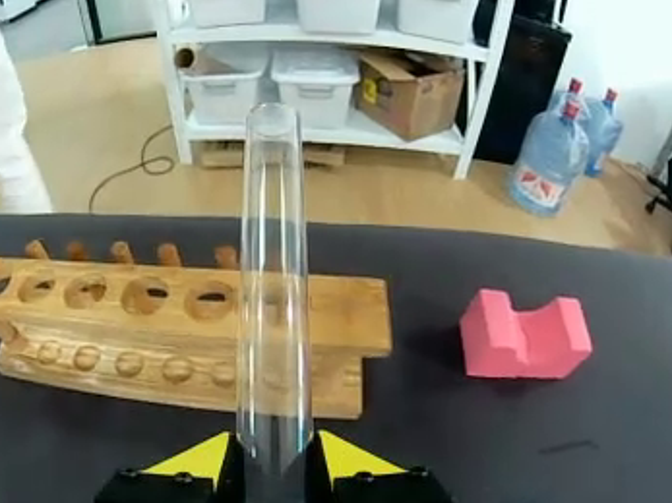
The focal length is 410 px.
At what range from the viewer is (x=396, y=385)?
0.774 feet

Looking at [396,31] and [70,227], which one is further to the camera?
[396,31]

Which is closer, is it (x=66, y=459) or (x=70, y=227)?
(x=66, y=459)

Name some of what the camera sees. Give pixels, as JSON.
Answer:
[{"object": "clear glass test tube", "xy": [270, 324]}]

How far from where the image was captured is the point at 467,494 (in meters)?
0.193

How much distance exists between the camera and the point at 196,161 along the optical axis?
1.617m

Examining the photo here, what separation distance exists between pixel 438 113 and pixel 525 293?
4.492ft

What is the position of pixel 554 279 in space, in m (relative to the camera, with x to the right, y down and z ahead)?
(0.186, 0.020, 0.311)

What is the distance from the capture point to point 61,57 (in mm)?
2604

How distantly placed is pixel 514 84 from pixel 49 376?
5.780ft

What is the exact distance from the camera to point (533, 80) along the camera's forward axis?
145.9 centimetres

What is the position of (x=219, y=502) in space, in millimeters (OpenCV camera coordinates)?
(-23, 53, 72)

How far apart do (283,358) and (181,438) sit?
14.6 centimetres

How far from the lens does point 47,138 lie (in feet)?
5.754

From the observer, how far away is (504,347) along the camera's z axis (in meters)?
0.219

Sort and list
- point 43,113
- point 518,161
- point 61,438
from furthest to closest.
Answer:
point 43,113 > point 518,161 > point 61,438

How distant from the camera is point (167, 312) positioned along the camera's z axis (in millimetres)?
158

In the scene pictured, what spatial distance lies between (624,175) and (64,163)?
9.915 feet
